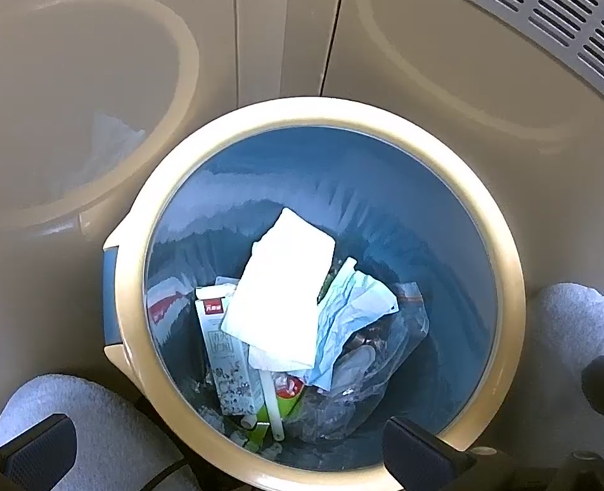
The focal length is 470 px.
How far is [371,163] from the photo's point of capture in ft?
1.314

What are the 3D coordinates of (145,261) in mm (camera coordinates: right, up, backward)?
(-100, -9, -294)

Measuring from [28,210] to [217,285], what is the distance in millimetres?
293

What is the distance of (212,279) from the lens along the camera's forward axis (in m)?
0.488

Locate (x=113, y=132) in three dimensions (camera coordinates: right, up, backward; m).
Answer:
(-0.104, 0.066, -0.247)

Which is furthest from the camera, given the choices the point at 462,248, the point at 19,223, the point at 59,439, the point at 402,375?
the point at 402,375

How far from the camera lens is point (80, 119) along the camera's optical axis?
0.698 ft

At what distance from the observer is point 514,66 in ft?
0.969

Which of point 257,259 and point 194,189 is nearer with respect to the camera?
point 194,189

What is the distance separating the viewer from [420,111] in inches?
15.17

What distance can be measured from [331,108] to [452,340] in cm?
22.1

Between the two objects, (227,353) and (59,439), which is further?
(227,353)

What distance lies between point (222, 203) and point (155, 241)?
10.4 centimetres

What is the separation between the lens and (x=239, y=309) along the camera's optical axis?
1.521 ft

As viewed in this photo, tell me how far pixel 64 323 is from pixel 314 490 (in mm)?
207

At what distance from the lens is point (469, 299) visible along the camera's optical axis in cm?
38.0

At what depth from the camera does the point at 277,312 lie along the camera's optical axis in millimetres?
473
